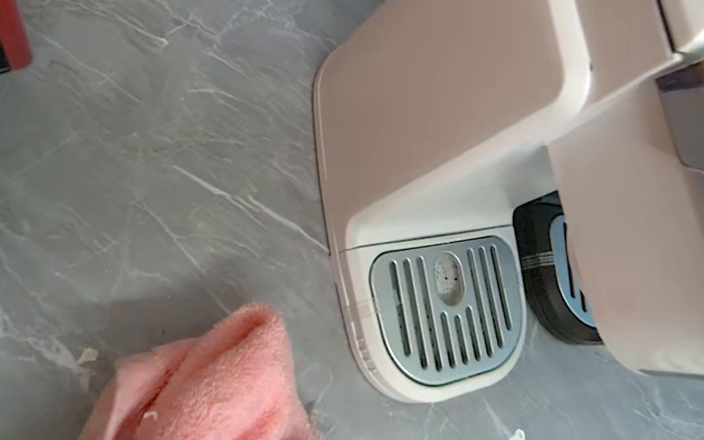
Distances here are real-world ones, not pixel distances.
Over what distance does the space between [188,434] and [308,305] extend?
111 mm

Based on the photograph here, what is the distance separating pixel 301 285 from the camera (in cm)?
32.8

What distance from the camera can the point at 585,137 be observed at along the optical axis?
198mm

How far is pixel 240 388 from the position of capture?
0.788ft

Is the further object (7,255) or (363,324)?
(363,324)

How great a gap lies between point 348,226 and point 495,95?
12.9 cm

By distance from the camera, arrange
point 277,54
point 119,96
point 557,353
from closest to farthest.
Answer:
point 119,96, point 277,54, point 557,353

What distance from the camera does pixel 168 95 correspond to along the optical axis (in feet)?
1.033

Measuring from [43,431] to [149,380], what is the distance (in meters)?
0.058

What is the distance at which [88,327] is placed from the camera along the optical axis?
0.920 feet

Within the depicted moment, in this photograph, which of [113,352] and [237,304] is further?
[237,304]

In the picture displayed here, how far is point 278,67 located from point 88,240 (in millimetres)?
136

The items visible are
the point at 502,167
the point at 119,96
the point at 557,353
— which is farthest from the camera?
the point at 557,353

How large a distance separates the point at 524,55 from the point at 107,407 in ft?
0.656

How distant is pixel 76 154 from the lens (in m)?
0.291

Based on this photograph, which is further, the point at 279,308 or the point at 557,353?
the point at 557,353

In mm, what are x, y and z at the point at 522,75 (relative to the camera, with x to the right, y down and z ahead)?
(61, -49, 201)

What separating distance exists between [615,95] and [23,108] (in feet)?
0.860

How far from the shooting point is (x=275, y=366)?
0.830ft

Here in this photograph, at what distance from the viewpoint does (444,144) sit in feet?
0.805

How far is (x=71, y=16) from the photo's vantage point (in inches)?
11.86

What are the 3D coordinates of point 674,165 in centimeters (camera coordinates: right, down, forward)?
(9.8, -1.6, 16.9)

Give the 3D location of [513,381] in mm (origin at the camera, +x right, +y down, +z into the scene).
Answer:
(104, 94, 377)
